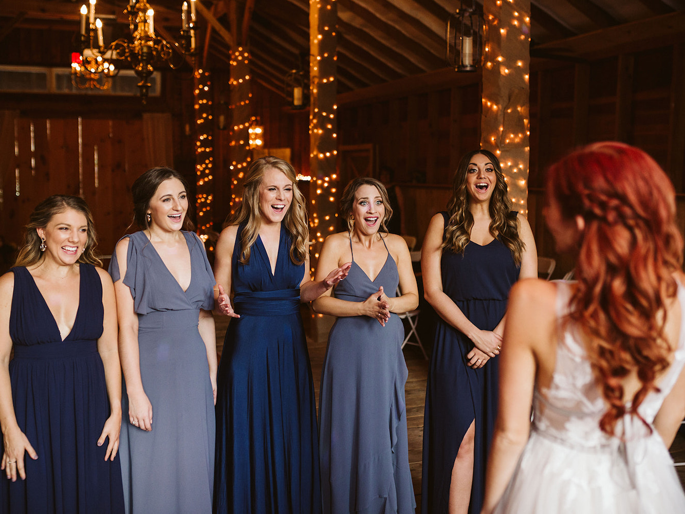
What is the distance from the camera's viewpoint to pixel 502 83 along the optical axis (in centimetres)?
334

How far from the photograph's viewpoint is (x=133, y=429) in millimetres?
2253

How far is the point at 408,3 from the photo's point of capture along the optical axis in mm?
7622

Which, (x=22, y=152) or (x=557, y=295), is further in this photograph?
(x=22, y=152)

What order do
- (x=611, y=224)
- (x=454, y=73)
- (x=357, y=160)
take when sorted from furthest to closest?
(x=357, y=160) → (x=454, y=73) → (x=611, y=224)

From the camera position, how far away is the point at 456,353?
259cm

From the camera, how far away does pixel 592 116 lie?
22.8 feet

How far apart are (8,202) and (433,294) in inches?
470

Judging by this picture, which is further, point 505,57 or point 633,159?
point 505,57

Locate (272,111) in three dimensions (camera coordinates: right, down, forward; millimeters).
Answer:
(-1558, -3220, 14299)

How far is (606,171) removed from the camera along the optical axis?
112cm

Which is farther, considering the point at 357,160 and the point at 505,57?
the point at 357,160

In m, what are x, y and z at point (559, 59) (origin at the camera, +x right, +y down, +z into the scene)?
(2.23, -2.02, 6.69)

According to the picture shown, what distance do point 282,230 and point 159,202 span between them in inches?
20.5

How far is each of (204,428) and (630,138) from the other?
18.3 ft

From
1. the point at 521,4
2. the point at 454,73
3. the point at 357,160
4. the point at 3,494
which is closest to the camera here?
the point at 3,494

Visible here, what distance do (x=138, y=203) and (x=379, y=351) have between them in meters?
1.07

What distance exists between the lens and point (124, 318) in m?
2.24

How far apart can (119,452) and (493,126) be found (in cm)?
236

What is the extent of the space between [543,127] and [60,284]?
257 inches

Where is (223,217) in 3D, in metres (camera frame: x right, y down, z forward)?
(-2.60, -0.86, 14.07)

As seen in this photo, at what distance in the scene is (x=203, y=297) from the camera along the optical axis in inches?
94.1

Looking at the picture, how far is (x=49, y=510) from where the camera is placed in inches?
80.4
